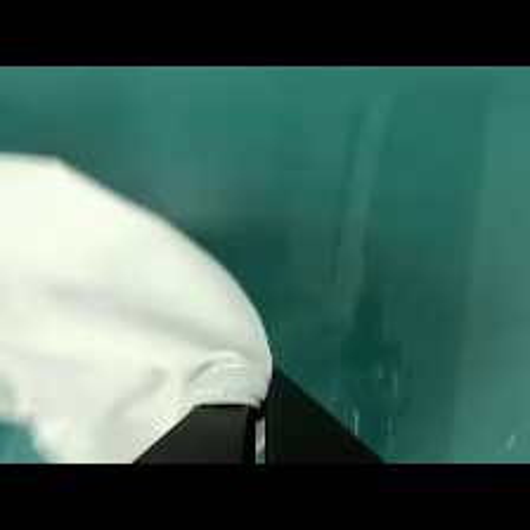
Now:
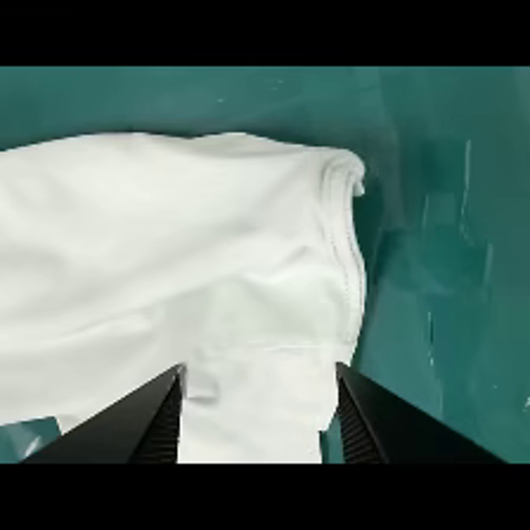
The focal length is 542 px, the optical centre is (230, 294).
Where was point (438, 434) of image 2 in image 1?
on the gripper
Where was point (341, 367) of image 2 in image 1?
on the gripper
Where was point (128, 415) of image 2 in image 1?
on the gripper
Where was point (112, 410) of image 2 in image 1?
on the gripper
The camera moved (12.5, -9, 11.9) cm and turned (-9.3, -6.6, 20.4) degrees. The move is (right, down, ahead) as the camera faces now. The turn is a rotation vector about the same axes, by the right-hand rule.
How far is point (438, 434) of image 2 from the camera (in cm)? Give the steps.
In image 1: it moves with the camera, so can't triangulate
Depth by eye ≈ 11.4 cm
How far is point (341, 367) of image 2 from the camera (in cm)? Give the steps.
In image 1: it moves with the camera, so can't triangulate
Depth by eye ≈ 16.0 cm
